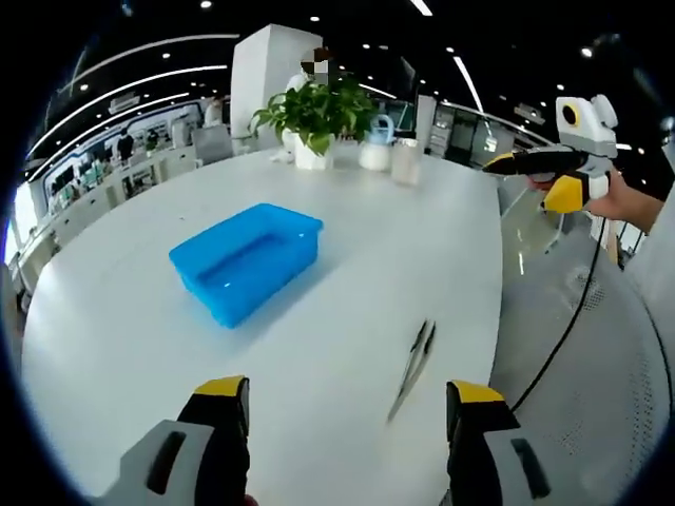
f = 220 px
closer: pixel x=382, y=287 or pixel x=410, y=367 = pixel x=410, y=367
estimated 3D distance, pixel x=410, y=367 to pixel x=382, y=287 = 10.9 centimetres
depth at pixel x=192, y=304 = 21.5 centimetres
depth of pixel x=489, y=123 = 384.6 centimetres
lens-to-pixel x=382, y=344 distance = 20.7 centimetres
